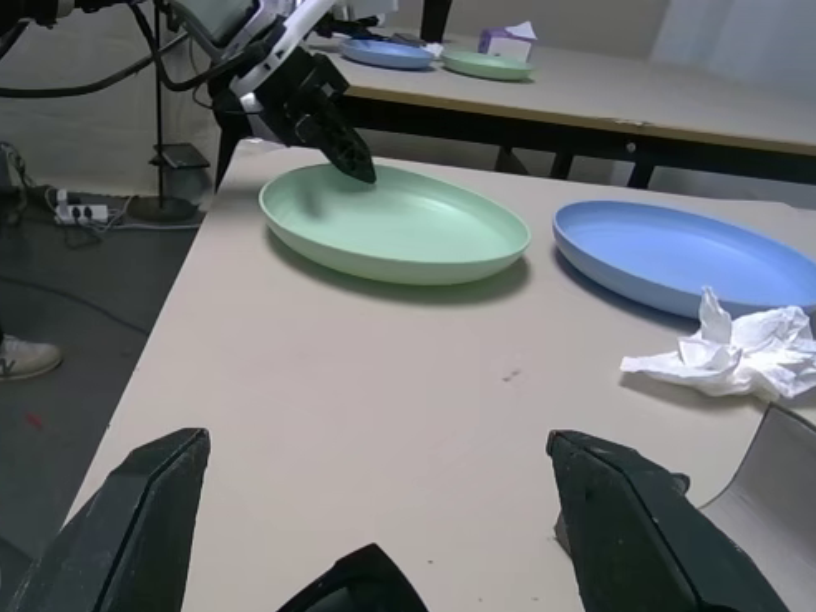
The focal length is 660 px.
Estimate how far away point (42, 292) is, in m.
1.785
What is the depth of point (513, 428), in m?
0.295
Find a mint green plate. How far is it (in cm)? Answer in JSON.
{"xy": [476, 65], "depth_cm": 132.0}
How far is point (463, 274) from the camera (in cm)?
40.1
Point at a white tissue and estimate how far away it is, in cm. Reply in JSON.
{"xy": [768, 355], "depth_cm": 34.2}
